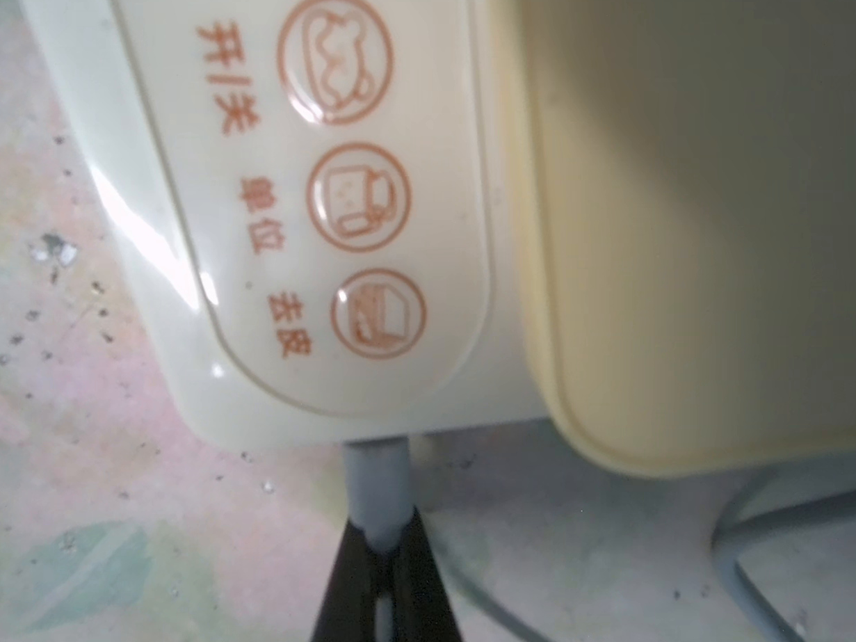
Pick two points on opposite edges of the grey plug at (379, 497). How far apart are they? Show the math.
Physical size ≈ 1.2 cm
Opposite edges: (347, 500), (413, 494)
Size in the image = √((413 − 347)² + (500 − 494)²) = 66 px
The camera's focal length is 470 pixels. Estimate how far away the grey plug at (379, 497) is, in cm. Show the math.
Distance = focal length × physical size / size in the image = 470 × 1.2 / 66 = 8.5 cm
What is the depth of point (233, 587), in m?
0.11
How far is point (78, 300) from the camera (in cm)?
8.5
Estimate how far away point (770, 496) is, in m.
0.10
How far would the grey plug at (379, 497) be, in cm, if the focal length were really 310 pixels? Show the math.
Distance = focal length × physical size / size in the image = 310 × 1.2 / 66 = 5.6 cm
